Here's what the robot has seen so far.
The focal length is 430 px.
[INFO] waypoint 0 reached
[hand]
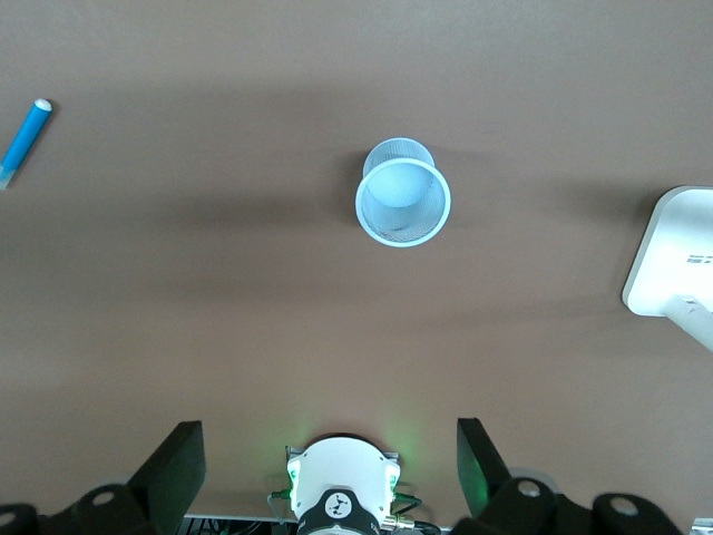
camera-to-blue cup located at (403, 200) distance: 50.2 centimetres
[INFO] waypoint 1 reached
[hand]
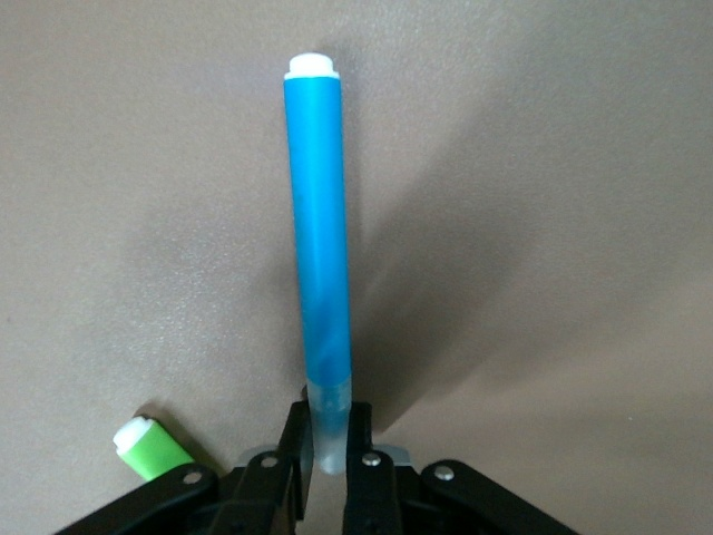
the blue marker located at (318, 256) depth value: 12.1 centimetres
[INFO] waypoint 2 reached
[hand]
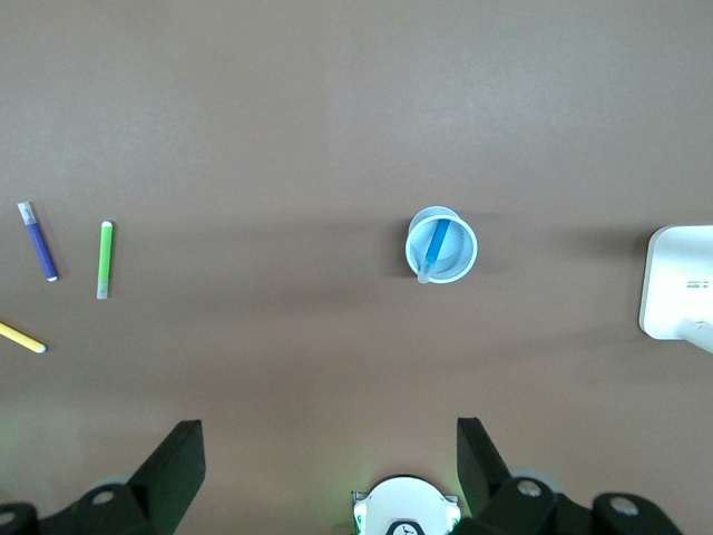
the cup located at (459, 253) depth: 60.8 centimetres
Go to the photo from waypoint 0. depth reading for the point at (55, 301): 59.4 centimetres
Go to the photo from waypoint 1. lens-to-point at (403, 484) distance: 11.4 centimetres
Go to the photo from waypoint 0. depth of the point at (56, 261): 56.3 centimetres
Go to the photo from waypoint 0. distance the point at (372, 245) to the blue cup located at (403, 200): 7.2 centimetres
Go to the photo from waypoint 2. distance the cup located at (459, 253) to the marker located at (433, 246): 4.6 centimetres
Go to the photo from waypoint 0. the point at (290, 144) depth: 48.2 centimetres
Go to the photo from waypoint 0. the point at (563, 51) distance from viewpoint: 42.9 centimetres
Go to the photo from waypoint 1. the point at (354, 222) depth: 13.9 centimetres
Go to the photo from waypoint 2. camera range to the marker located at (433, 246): 58.6 centimetres
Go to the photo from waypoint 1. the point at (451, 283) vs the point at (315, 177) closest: the point at (315, 177)
